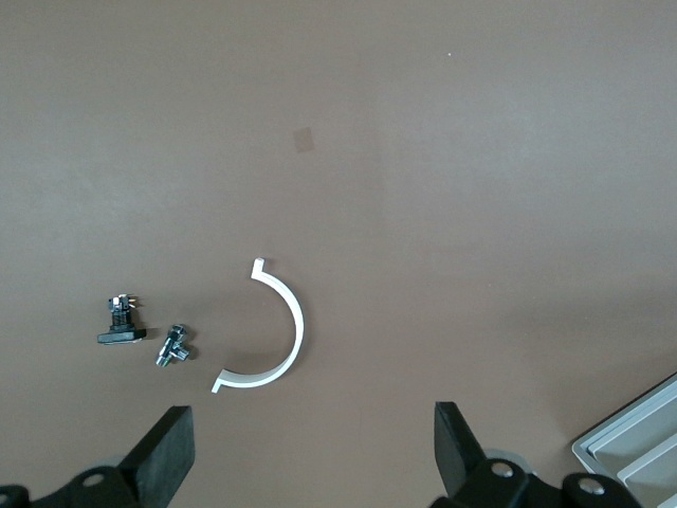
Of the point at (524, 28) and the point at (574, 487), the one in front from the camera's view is the point at (574, 487).
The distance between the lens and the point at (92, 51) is 525 mm.
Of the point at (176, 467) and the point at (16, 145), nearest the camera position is the point at (176, 467).
